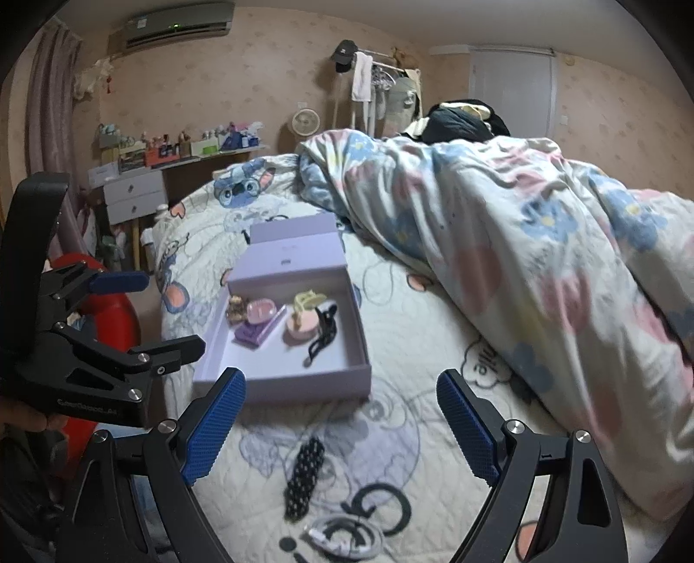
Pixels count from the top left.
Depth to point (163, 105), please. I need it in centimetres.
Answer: 119.8 centimetres from the camera.
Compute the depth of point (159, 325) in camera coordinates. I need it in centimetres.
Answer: About 110.3 centimetres.
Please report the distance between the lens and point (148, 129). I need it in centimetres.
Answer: 122.9 centimetres.
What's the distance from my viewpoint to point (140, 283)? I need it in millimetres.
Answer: Roughly 187 millimetres from the viewpoint.
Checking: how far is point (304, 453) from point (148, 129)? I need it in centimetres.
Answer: About 211.6 centimetres.
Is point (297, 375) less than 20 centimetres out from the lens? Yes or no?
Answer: no
